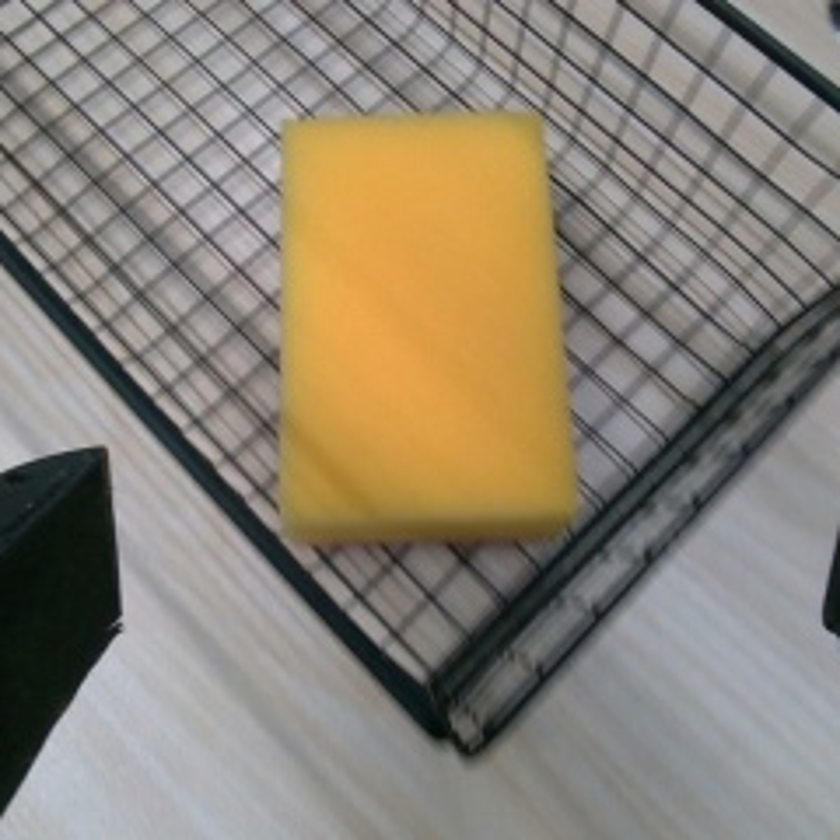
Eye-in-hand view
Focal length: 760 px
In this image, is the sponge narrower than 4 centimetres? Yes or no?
No
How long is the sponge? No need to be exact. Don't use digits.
Eleven centimetres
